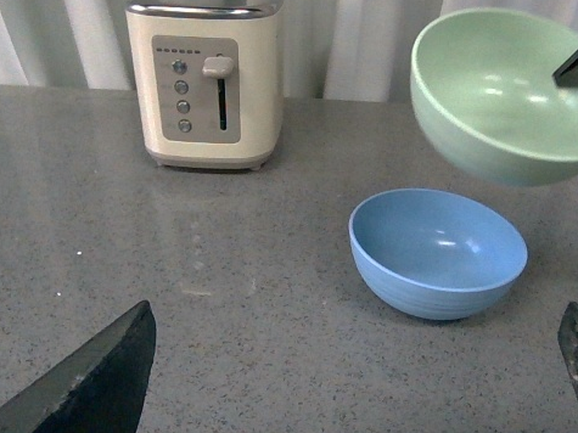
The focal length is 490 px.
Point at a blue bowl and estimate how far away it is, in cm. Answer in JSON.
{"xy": [441, 253], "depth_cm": 41.5}
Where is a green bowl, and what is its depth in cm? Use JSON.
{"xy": [514, 101], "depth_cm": 37.5}
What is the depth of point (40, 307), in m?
0.36
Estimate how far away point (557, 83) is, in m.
0.35
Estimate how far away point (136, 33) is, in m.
0.46
